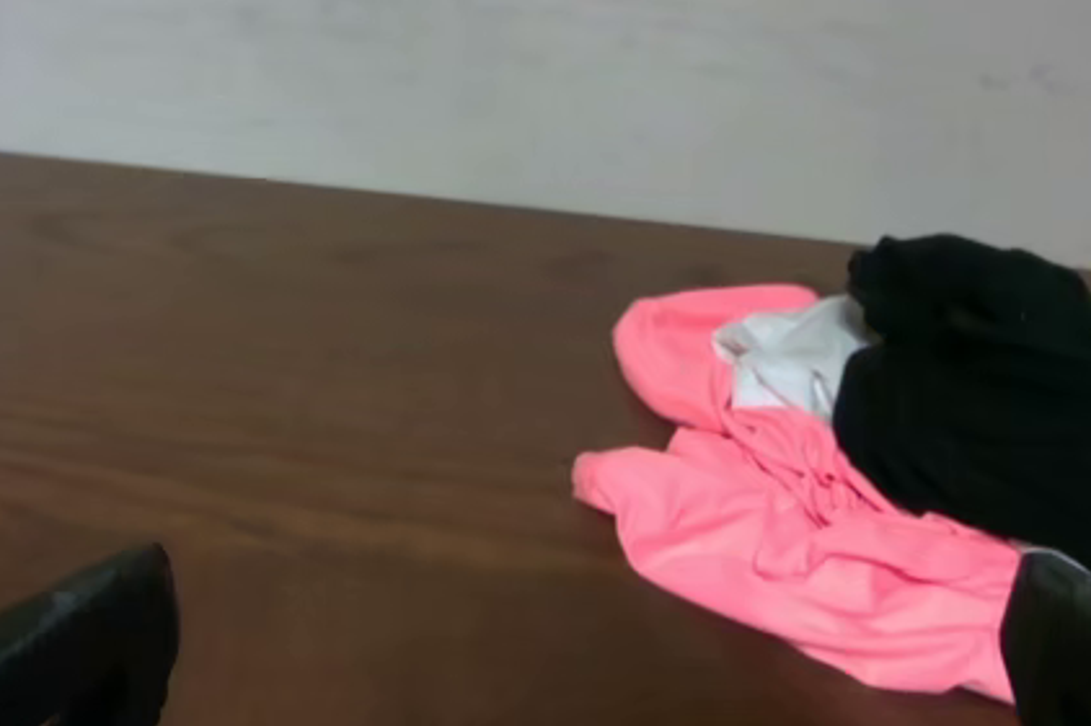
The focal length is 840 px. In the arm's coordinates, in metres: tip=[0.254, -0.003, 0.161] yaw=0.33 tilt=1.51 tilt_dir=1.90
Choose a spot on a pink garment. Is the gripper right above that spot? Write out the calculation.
Pink garment: at (807, 523)
Spot straight below the gripper: below the image
Error right in the image ≈ 0.092 m
Error up in the image ≈ 0.183 m
Image right, in the arm's axes = (cos(yaw), sin(yaw)) = (cos(0.33), sin(0.33)) = (0.946, 0.324)
Image up, in the arm's axes = (-sin(yaw), cos(yaw)) = (-0.324, 0.946)
Move = error right · image right + error up · image up = 0.092 · (0.946, 0.324) + 0.183 · (-0.324, 0.946) = (0.028, 0.203) m
New position = tip + move = (0.254, -0.003) + (0.028, 0.203) = (0.282, 0.200) m
Length of the move = √(0.028² + 0.203²) = 0.205 m
Lined up (within 0.02 m)? 0.205 ≥ 0.02, so no
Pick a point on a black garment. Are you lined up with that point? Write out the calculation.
Black garment: at (1040, 406)
Spot straight below the gripper: below the image
Error right in the image ≈ 0.178 m
Error up in the image ≈ 0.202 m
Image right, in the arm's axes = (cos(yaw), sin(yaw)) = (cos(0.33), sin(0.33)) = (0.946, 0.324)
Image up, in the arm's axes = (-sin(yaw), cos(yaw)) = (-0.324, 0.946)
Move = error right · image right + error up · image up = 0.178 · (0.946, 0.324) + 0.202 · (-0.324, 0.946) = (0.103, 0.249) m
New position = tip + move = (0.254, -0.003) + (0.103, 0.249) = (0.357, 0.246) m
Length of the move = √(0.103² + 0.249²) = 0.269 m
Lined up (within 0.02 m)? 0.269 ≥ 0.02, so no
